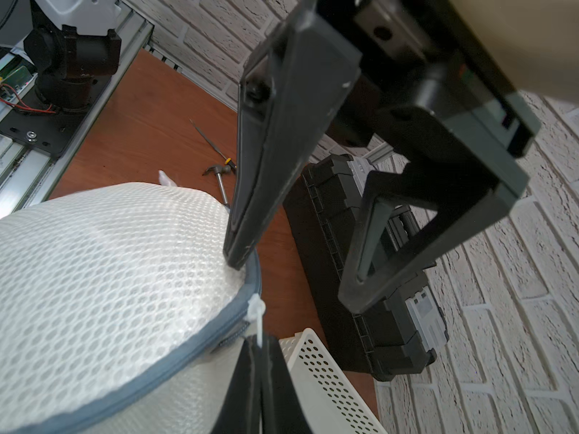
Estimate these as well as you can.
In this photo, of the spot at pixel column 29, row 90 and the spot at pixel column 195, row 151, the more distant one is the spot at pixel column 195, row 151.
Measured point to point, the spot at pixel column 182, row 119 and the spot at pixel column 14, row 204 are 31.0 cm apart.
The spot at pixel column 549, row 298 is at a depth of 50.3 cm.
